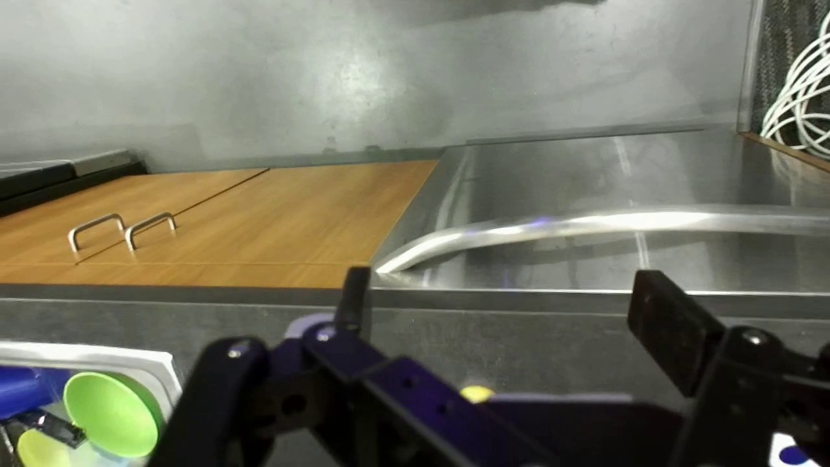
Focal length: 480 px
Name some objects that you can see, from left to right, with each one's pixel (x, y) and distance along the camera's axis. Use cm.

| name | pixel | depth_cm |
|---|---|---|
| blue cup | [22, 389] | 65.7 |
| wooden cabinet | [37, 235] | 85.4 |
| green bowl | [116, 413] | 63.0 |
| wooden cabinet | [341, 215] | 79.8 |

